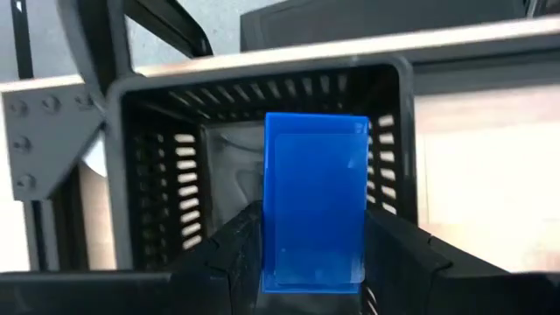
How broad is the blue rectangular block in metres?
0.033m.
What is the longest dimension of the blue rectangular block in metres?
0.059m.
